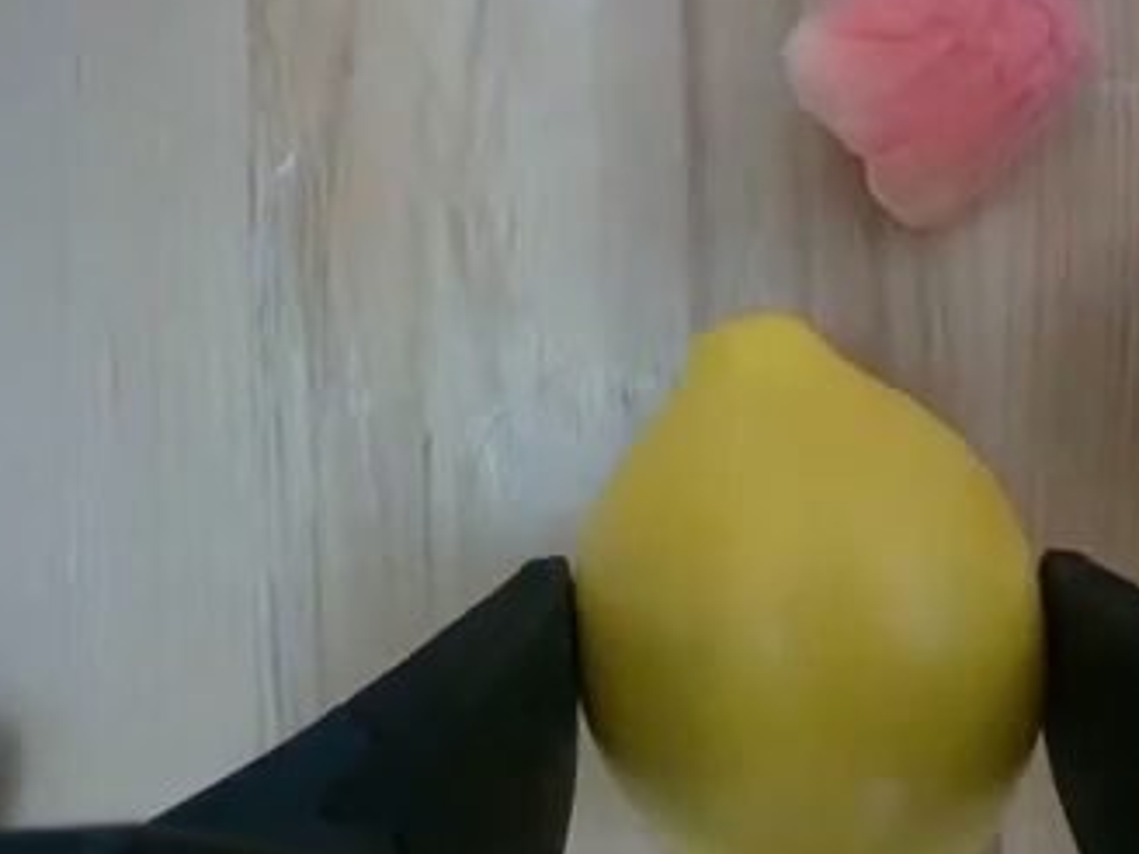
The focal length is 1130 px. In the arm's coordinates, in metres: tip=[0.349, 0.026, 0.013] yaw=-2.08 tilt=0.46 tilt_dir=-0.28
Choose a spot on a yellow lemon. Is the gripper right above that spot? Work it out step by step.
Yellow lemon: pixel (814, 630)
Spot straight below the gripper: (802, 611)
Gap right in the picture ≈ 0.001 m
Gap up in the picture ≈ 0.000 m
Picture right, in the arm's axes = (cos(yaw), sin(yaw)) = (cos(-2.08), sin(-2.08)) = (-0.487, -0.873)
Picture up, in the arm's axes = (-sin(yaw), cos(yaw)) = (0.873, -0.487)
Move = gap right × picture right + gap up × picture up = 0.001 × (-0.487, -0.873) + 0.000 × (0.873, -0.487) = (0.000, -0.001) m
Target = tip + move = (0.349, 0.026) + (0.000, -0.001) = (0.349, 0.025) m
Distance to move = √(0.000² + (-0.001)²) = 0.001 m
Lined up (within 0.02 m)? 0.001 < 0.02, so yes
